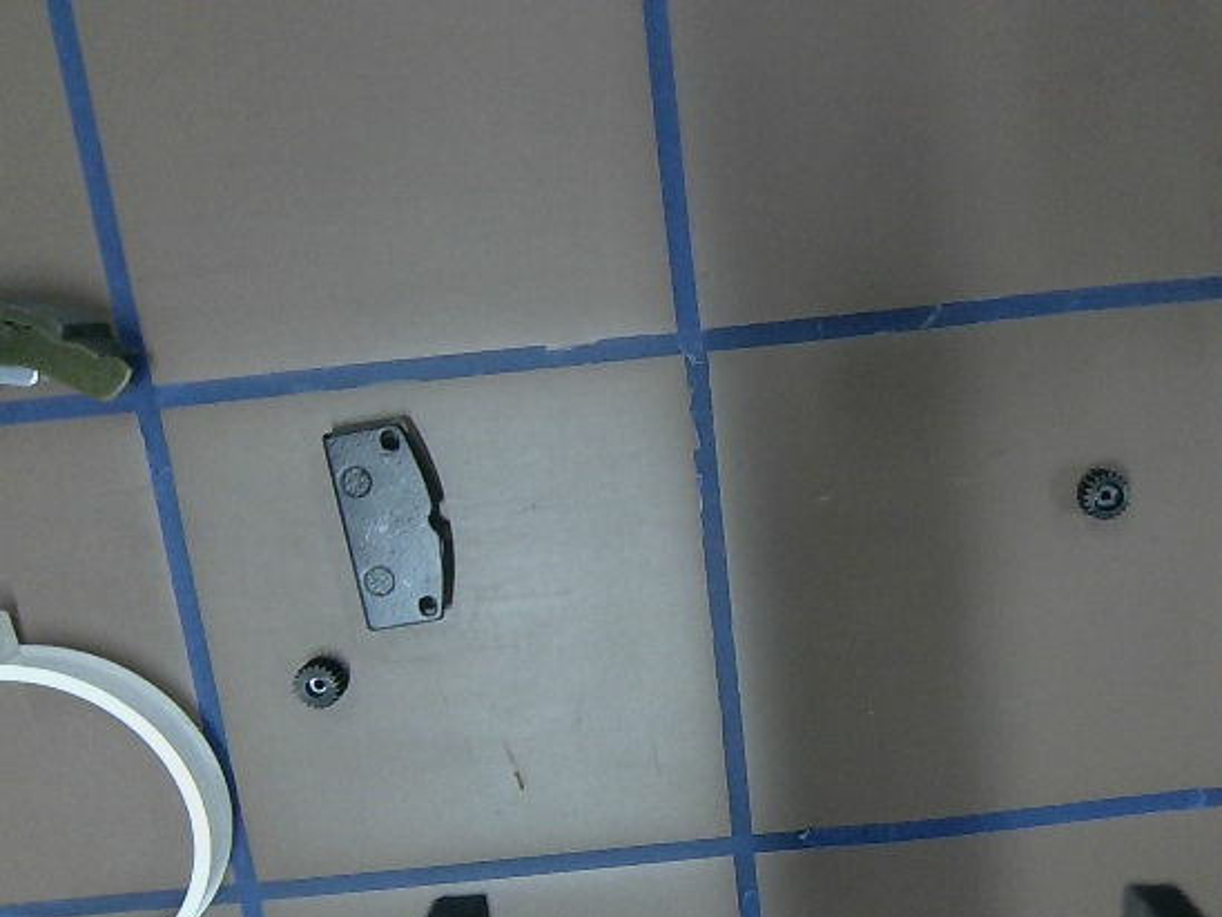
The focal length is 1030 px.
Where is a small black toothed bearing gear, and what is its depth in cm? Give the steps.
Location: (319, 681)
Opposite edges: (301, 701), (341, 661)
Span in pixels = √((341 - 301)² + (701 - 661)²) = 57 px
True span ≈ 2.4 cm
Distance = focal length · true span / span in pixels = 1030 · 2.4 / 57 = 43.4 cm
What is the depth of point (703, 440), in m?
0.455
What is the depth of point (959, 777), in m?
0.492
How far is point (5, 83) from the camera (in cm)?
42.0
